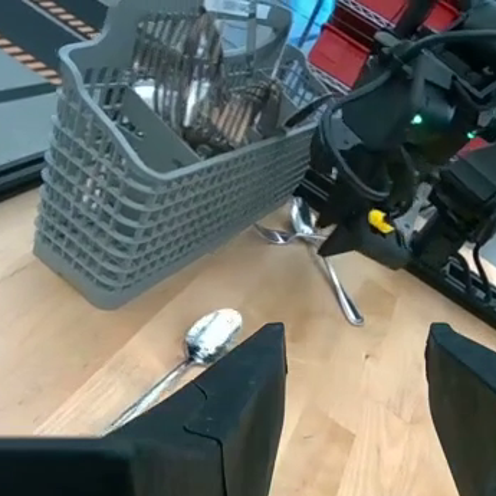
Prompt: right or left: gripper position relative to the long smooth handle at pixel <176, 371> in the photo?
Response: Right.

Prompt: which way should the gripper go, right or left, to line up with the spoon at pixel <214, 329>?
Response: Left.

